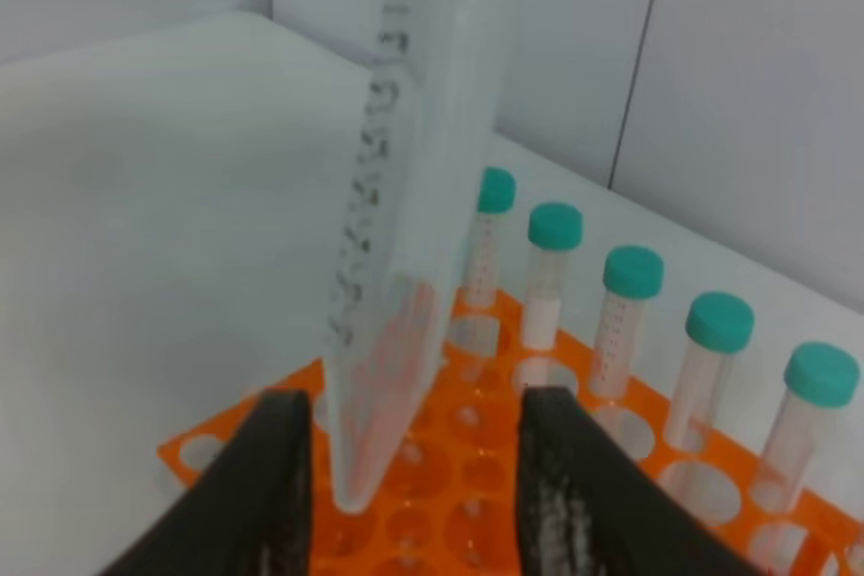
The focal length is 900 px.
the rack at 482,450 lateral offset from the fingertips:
0.03 m right
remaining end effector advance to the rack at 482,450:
0.18 m
